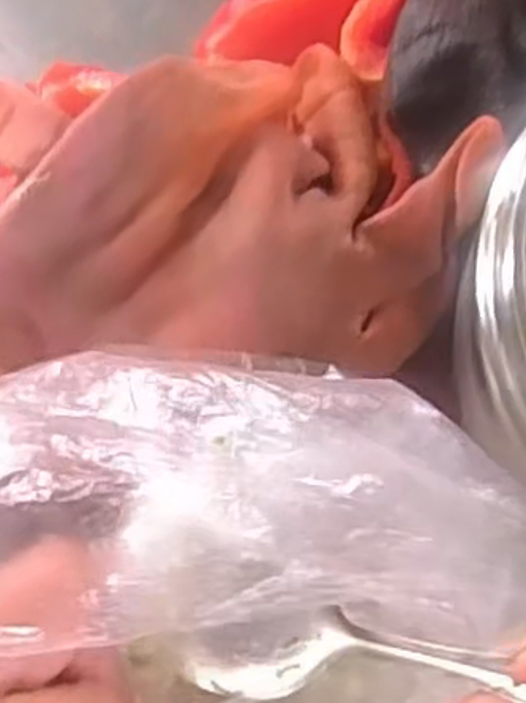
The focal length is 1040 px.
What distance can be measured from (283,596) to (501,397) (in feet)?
0.22

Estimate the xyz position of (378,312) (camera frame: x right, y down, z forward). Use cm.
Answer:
(3.4, -1.2, 30.2)

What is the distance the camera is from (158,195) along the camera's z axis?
293 millimetres

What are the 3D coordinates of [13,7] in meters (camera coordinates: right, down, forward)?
(-0.095, -0.131, 0.392)

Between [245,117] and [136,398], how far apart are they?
10.1 cm

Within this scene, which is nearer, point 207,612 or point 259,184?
point 207,612

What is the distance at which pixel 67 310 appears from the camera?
0.30 meters

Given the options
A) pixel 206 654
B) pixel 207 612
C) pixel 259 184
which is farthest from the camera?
pixel 259 184

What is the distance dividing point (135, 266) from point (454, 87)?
0.11 metres

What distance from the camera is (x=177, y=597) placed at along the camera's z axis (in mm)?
210

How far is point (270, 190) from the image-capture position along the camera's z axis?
28.8 cm

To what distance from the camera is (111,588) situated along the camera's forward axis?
0.21 m

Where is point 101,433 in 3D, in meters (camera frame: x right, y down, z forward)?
(-0.034, 0.017, 0.224)

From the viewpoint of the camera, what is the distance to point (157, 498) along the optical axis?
0.21 meters

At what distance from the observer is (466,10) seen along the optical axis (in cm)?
31.6

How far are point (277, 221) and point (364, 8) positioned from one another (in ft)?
0.30

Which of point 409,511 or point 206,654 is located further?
point 206,654

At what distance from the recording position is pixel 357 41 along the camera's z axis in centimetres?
33.1

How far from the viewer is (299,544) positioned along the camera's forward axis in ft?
0.69

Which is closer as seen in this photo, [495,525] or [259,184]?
[495,525]

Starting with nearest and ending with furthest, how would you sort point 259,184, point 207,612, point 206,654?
point 207,612 → point 206,654 → point 259,184

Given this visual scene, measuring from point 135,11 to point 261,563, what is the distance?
0.25m
